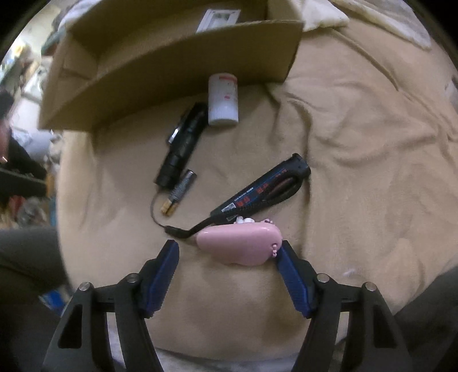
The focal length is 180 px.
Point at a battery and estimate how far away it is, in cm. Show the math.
Location: (179, 195)
Edge pixels: (163, 214), (193, 171)
Span in the image = √((193 - 163)² + (214 - 171)²) = 52 px
Actual span ≈ 4.5 cm
Distance from the camera = focal length · actual span / span in the image = 180 · 4.5 / 52 = 15.6 cm
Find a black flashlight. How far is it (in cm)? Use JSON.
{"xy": [184, 143], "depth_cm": 14.8}
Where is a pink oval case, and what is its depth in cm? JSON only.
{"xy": [240, 243], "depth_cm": 10.2}
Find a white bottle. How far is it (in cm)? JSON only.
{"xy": [223, 100], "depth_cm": 13.6}
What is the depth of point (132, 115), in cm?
17.9
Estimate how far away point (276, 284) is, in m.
0.116
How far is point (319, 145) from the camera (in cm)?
12.2
